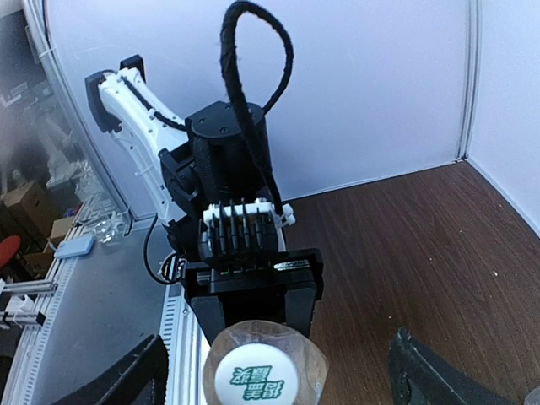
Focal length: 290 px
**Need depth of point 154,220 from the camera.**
about 28.8in

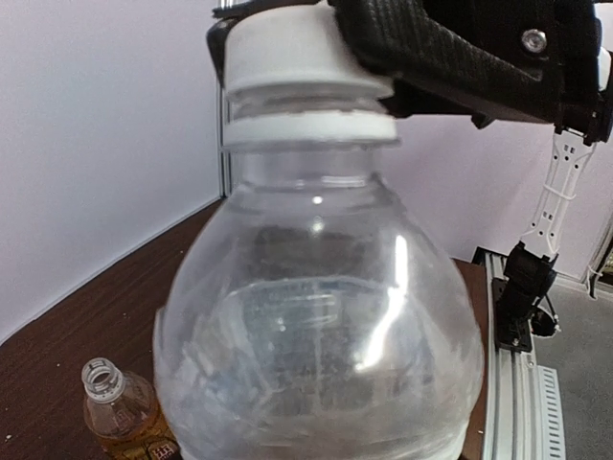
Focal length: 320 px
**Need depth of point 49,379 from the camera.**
about 12.6in

